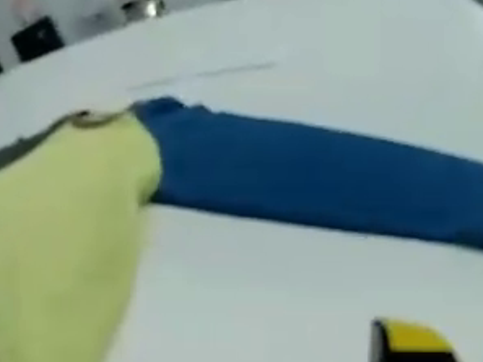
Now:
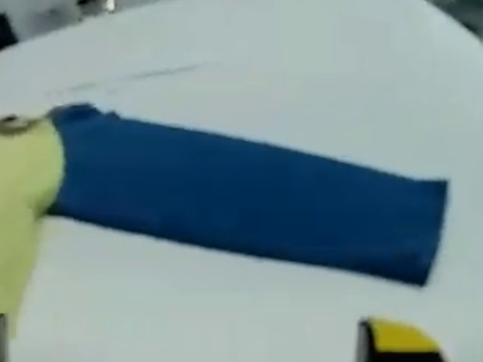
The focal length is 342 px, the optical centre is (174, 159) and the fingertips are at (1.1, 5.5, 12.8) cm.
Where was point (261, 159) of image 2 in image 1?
[348, 147]
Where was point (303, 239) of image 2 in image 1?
[405, 217]
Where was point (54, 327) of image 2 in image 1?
[163, 315]
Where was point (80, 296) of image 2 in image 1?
[199, 280]
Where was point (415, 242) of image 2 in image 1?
out of view
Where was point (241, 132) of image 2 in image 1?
[324, 122]
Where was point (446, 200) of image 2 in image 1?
out of view
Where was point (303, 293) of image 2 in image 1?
[412, 265]
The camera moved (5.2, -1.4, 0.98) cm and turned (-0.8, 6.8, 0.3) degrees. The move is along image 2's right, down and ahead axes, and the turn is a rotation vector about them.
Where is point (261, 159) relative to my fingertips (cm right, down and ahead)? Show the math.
Match in image 1: (348, 147)
Lens distortion: too large to triangulate
Estimated depth ≈ 26.8 cm
Right of the camera = (x − centre x) × depth / focal length = (261 − 174) × 26.8 / 342 = 6.8 cm
Down from the camera = (y − centre y) × depth / focal length = (159 − 159) × 26.8 / 342 = 0.0 cm
From the fingertips = (right, down, depth) − fingertips = (6.8, 0.0, 26.8) − (1.1, 5.5, 12.8) = (5.7, -5.5, 14.0) cm
Between the fingers? no
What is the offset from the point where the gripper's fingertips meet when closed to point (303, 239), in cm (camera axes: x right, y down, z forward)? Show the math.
Match in image 1: (405, 217)
Lens distortion: too large to triangulate
Estimated depth ≈ 19.7 cm
Right of the camera ≈ 8.0 cm
Down from the camera ≈ 5.0 cm
From the fingertips = (right, down, depth) − fingertips = (8.0, 5.0, 19.7) − (1.1, 5.5, 12.8) = (6.9, -0.5, 6.9) cm
Between the fingers? no
